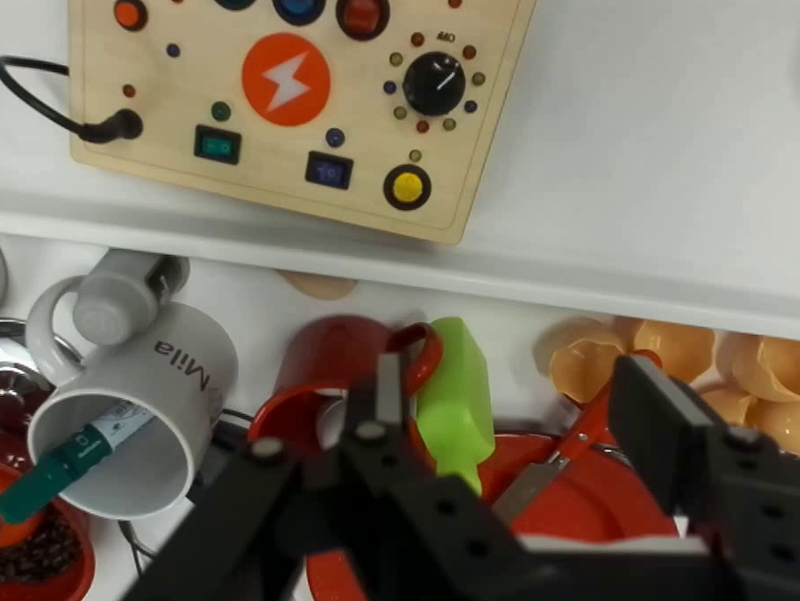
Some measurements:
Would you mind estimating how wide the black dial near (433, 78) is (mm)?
27 millimeters
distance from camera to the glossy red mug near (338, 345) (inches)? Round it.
14 inches
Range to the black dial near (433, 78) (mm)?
277 millimeters
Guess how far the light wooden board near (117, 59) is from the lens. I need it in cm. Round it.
29 centimeters
